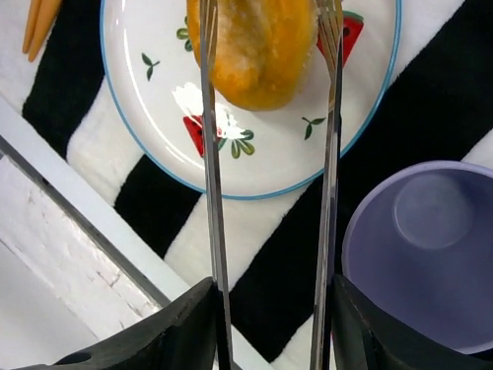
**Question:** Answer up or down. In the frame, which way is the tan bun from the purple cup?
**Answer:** Up

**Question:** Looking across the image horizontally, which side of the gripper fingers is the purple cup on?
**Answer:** Right

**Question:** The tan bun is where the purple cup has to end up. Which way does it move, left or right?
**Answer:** Left

